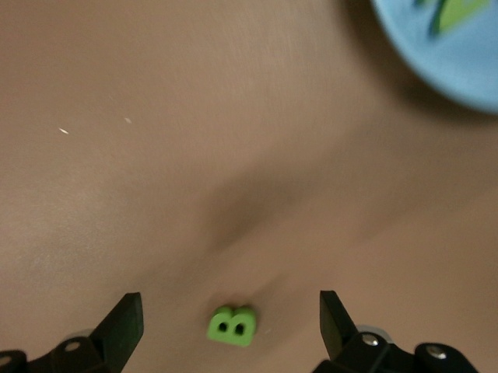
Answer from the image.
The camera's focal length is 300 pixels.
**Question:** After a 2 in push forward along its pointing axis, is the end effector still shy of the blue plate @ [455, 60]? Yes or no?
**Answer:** No.

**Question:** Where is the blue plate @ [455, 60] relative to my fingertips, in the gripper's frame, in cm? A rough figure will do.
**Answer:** Right by 13 cm; up by 13 cm; forward by 3 cm.

